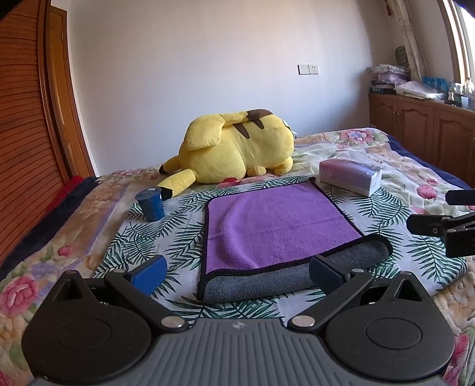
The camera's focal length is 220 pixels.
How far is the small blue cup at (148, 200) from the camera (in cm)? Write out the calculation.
Real span ≈ 8.0 cm
Edge pixels: (147, 188), (152, 222)
Span in the image = sqrt((152 - 147)^2 + (222 - 188)^2) = 34 px
Depth = focal length * real span / span in the image = 220 * 8.0 / 34 = 51.8 cm
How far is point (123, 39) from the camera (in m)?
1.15
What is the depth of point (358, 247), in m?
0.28
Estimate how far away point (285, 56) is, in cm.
136.3
